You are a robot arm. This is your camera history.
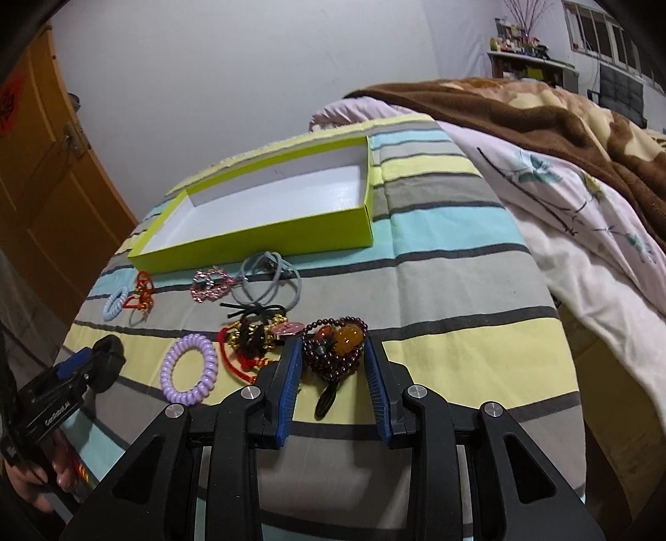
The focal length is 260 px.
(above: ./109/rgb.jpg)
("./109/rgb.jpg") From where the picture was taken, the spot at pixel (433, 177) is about 21.2 cm away.
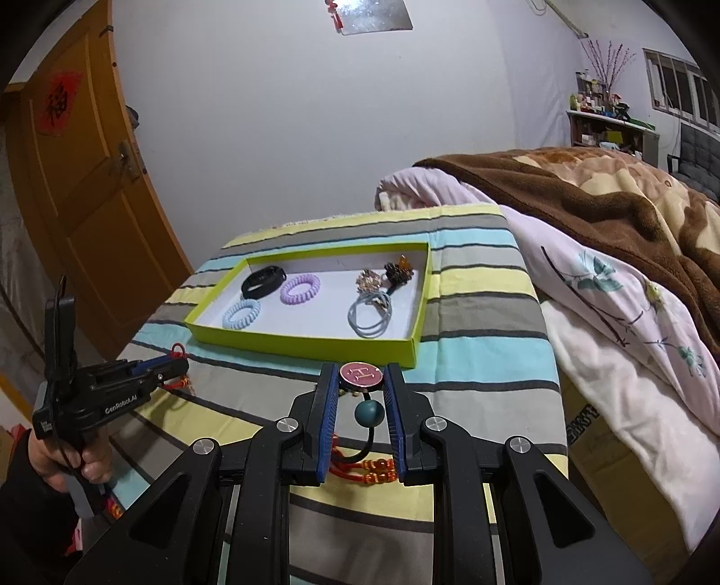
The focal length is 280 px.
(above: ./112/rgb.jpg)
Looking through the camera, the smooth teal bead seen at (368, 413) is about 11.4 cm away.
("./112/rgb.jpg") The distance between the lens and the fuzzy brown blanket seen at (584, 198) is 40.7 cm.
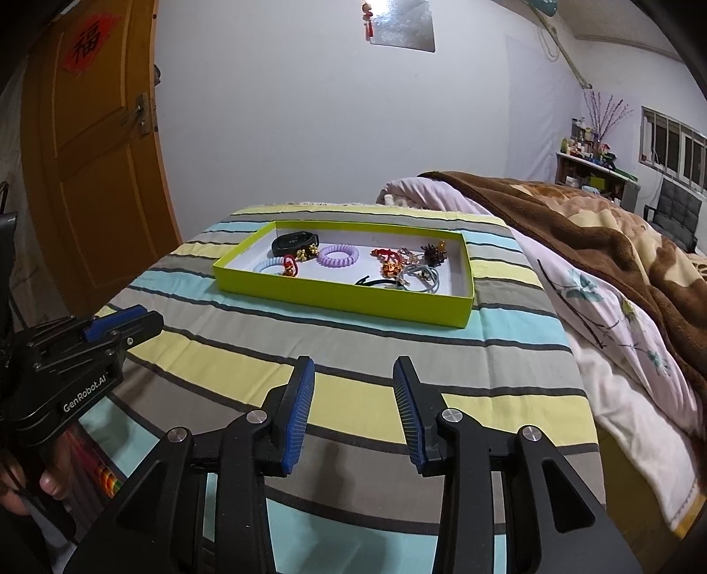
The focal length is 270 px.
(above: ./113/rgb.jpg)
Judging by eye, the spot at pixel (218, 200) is 123.9 cm from the camera.
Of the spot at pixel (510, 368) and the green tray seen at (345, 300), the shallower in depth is the spot at pixel (510, 368).
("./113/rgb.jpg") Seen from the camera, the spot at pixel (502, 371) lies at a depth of 18.7 cm.
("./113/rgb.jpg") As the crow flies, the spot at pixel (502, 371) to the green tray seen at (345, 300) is 15.3 cm.
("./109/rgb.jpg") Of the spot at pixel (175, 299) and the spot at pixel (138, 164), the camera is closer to the spot at pixel (175, 299).
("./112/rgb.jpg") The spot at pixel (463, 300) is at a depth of 25.6 cm.
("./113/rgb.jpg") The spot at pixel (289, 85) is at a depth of 101.0 cm.
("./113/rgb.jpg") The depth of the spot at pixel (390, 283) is 28.7 cm.
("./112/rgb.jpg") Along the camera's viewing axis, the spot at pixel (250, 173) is 119.1 cm out.
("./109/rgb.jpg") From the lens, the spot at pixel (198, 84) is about 85.7 cm away.
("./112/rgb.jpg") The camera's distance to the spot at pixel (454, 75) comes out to 109.5 cm.
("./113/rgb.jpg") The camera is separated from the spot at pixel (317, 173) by 131.2 cm.
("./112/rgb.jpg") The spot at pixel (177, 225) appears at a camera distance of 122.1 cm.
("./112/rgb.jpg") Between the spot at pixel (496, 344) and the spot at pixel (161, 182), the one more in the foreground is the spot at pixel (496, 344).
